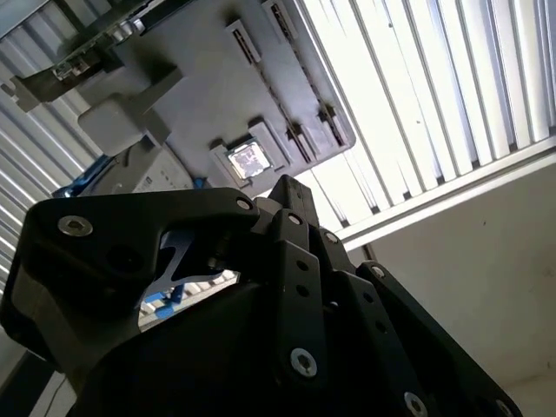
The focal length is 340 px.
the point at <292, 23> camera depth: 10.9 inches
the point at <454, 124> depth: 13.9 inches
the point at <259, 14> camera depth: 11.3 inches
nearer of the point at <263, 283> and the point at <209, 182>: the point at <263, 283>
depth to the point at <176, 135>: 13.6 inches
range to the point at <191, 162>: 14.2 inches
